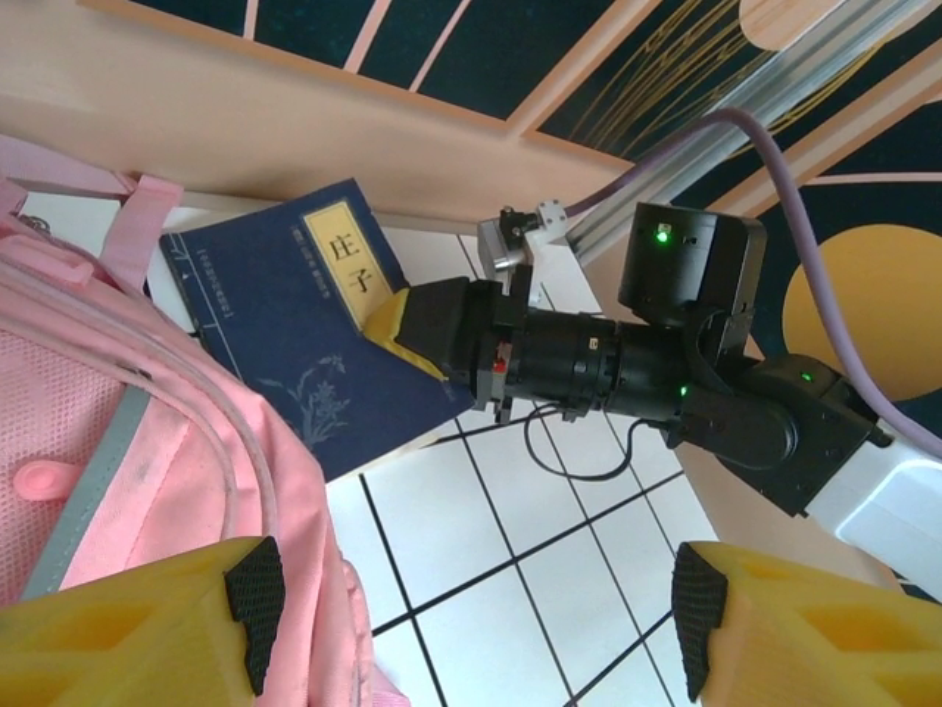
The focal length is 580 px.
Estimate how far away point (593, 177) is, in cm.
66.3
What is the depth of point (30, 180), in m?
0.328
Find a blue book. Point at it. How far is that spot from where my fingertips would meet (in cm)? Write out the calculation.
Where the fingertips would meet: pixel (477, 569), depth ≈ 9.4 cm
Blue book: pixel (296, 317), depth ≈ 37.4 cm
Ahead = object depth - fingertip depth = 37.4 - 9.4 = 28.0 cm
Right of the fingertips ≈ -11.2 cm
Down from the fingertips ≈ -6.0 cm
Straight-line distance = √(ahead² + right² + down²) = √(28.0² + (-11.2)² + (-6.0)²) = 30.7 cm
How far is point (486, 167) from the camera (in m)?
0.553
